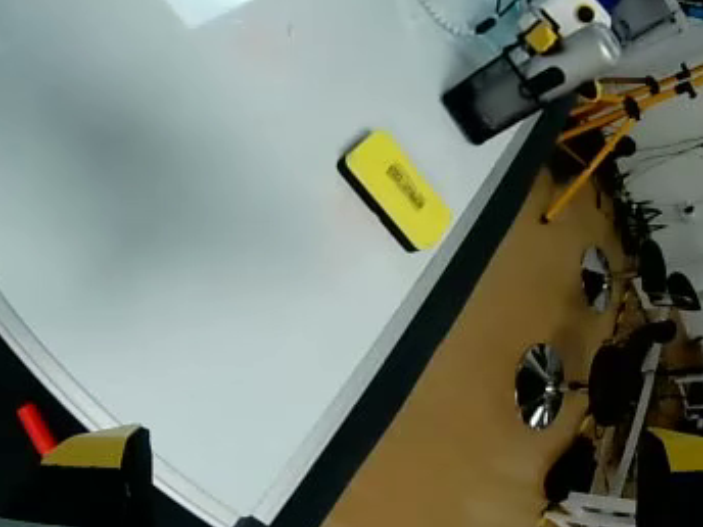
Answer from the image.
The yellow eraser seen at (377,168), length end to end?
About 0.109 m
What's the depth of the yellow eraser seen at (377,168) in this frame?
About 0.361 m
